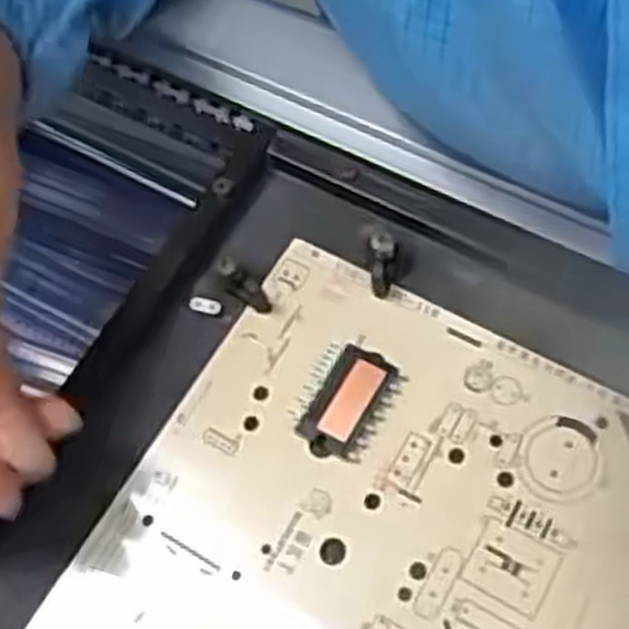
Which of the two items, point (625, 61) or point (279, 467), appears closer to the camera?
point (625, 61)

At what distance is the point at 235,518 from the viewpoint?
0.30 m

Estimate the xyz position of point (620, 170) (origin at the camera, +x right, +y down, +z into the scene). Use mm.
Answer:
(80, -38, 251)

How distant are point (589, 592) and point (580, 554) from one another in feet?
0.04

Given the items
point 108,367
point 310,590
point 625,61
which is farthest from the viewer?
point 108,367

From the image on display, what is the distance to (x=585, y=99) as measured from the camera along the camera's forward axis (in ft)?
0.80

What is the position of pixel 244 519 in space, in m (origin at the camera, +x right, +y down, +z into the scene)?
(-0.021, 0.061, 0.296)

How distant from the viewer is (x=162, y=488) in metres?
0.30

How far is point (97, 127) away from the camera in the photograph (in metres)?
0.43

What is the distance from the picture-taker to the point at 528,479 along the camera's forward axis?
28.9cm

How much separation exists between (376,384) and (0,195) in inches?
4.81

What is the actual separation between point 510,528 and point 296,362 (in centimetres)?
8.5

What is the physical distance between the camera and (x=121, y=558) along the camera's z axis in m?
0.30

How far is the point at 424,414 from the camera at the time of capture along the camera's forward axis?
30.2 centimetres

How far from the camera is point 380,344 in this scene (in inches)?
12.34

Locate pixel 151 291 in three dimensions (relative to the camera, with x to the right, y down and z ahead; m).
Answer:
(-0.054, -0.008, 0.326)

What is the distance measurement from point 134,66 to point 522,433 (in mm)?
209

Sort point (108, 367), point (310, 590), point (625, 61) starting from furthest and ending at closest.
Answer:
1. point (108, 367)
2. point (310, 590)
3. point (625, 61)

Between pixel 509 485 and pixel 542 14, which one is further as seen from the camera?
pixel 509 485

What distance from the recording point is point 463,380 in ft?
1.00

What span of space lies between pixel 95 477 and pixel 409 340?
107 mm

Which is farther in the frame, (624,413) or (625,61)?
(624,413)

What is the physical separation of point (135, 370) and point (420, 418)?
0.09 m
